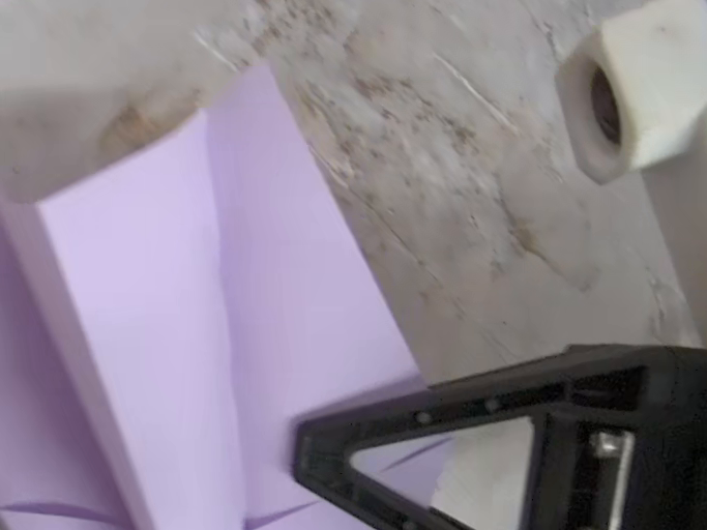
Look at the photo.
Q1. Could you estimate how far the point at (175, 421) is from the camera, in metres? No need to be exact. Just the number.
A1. 0.16

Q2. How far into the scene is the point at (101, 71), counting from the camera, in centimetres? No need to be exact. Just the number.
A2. 24

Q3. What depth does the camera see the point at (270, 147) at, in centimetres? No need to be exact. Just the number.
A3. 19

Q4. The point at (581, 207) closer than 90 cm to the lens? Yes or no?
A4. Yes.

